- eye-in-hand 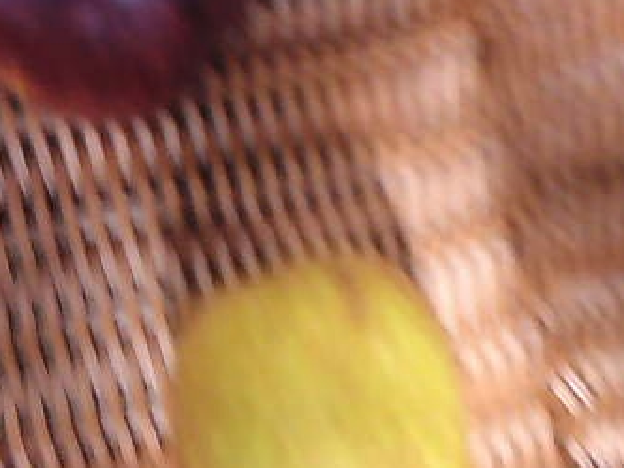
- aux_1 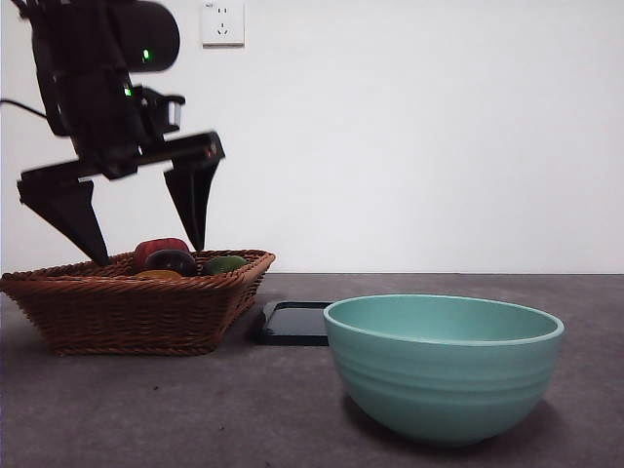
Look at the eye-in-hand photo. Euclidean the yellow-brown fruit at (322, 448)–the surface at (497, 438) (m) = 0.070
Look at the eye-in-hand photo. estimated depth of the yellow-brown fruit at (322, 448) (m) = 0.141
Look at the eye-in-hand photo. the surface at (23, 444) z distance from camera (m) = 0.186
